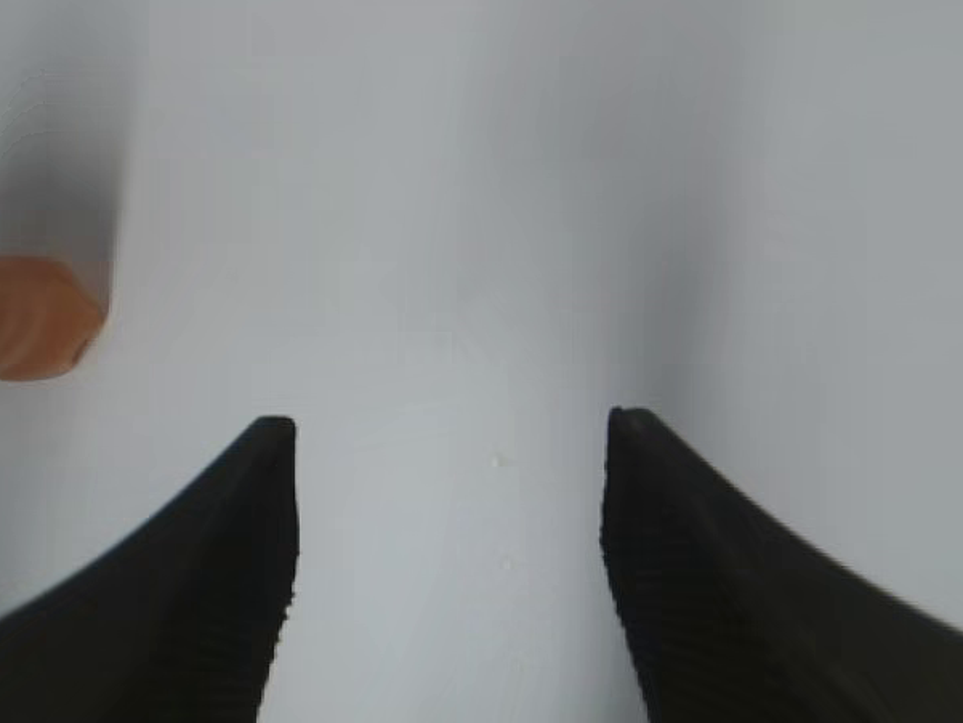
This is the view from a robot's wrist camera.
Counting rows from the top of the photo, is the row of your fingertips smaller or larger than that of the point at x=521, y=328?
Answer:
Larger
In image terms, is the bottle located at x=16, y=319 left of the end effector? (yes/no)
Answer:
Yes
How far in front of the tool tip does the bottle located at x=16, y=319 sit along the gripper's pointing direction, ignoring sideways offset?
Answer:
Approx. 0.224 m
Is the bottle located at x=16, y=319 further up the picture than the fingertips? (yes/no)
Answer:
Yes
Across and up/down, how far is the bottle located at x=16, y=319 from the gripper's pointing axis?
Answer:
Left 0.190 m, down 0.077 m
